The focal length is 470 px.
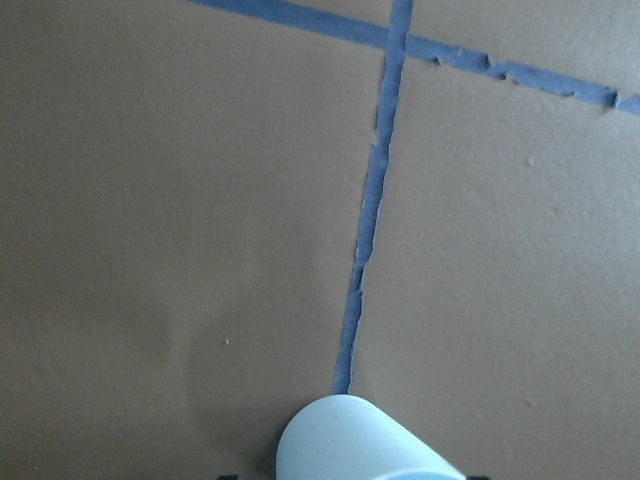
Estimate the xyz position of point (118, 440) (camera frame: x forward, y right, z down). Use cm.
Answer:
(20.7, -9.0, 8.8)

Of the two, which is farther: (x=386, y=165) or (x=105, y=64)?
(x=386, y=165)

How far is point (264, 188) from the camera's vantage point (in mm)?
210

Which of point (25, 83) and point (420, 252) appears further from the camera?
point (420, 252)

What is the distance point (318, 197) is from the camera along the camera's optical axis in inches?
8.51

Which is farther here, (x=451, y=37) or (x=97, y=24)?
(x=451, y=37)

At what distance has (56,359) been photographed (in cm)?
19.8

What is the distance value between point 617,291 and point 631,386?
58 mm

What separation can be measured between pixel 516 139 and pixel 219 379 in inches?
7.38

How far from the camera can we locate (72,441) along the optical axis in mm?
203

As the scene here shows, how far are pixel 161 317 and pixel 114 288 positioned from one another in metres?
0.023

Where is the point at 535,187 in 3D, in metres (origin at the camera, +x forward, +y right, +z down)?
(0.241, 0.112, -0.029)

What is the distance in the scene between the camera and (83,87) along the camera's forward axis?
0.624 feet

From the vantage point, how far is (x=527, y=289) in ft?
0.807

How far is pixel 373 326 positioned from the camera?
22.8cm

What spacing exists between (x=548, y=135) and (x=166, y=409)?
23.0 centimetres

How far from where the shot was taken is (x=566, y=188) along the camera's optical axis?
246 mm

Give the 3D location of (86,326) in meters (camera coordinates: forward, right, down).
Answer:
(0.199, -0.100, 0.036)

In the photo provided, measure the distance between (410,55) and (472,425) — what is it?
19.1 centimetres

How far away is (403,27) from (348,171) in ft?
0.236

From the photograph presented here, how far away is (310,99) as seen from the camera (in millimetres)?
211
